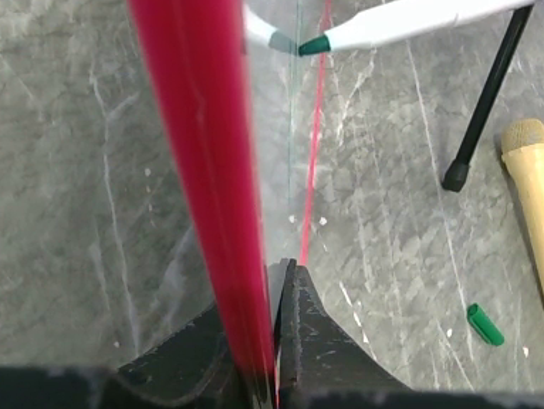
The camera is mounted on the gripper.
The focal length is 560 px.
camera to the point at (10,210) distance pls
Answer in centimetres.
Somewhere near 26.4cm.

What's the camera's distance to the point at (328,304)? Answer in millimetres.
Maybe 363mm.

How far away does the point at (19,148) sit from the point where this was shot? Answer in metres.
Close to 0.276m.

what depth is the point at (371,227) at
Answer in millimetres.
That's 409mm.

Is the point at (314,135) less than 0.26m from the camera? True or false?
false

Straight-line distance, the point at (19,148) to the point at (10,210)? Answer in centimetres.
Roughly 3.2cm in a straight line.

